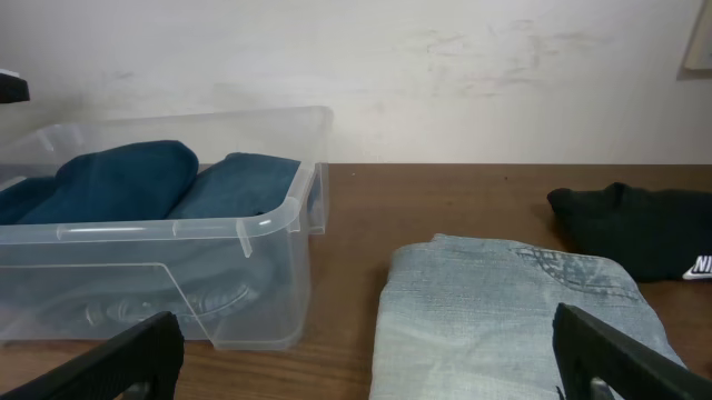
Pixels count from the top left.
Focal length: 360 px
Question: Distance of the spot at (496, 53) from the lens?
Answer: Close to 0.524 m.

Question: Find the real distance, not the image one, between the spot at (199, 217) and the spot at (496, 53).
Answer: Straight line: 0.460 m.

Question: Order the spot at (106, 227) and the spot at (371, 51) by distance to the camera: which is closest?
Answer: The spot at (106, 227) is in front.

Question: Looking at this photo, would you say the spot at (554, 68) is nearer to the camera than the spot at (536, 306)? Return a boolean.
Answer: False

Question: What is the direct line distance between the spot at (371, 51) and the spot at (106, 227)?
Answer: That's roughly 0.440 m.

